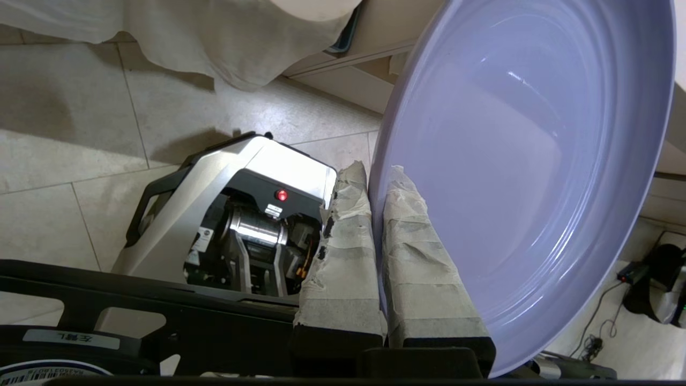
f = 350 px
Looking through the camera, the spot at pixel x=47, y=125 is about eighty-four centimetres away.
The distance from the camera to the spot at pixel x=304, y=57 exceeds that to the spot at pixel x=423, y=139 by fifty-four centimetres.
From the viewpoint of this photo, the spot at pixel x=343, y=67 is seventy-six centimetres away.
